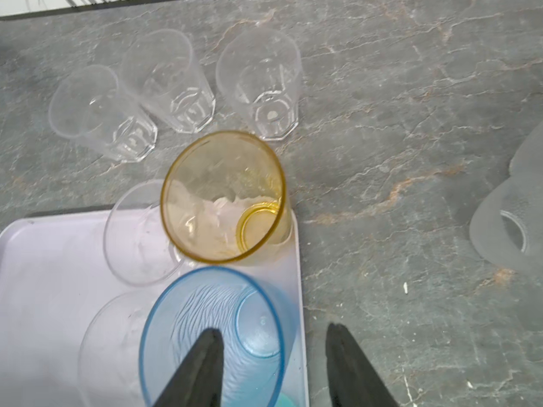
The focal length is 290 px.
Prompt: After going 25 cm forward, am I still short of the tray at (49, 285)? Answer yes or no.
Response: No.

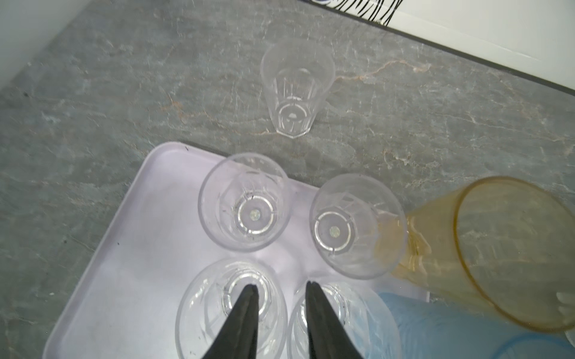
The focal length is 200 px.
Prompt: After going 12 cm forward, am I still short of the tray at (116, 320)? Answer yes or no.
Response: No.

